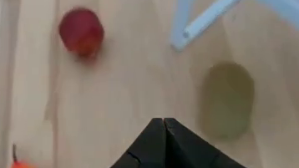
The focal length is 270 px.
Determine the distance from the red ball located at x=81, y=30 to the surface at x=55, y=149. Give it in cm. 11.6 cm
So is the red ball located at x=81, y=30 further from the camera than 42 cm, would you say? no
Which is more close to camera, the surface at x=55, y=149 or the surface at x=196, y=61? the surface at x=55, y=149
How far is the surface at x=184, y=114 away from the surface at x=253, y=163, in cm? 7.6 cm
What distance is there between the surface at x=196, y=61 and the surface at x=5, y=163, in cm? 21.4 cm
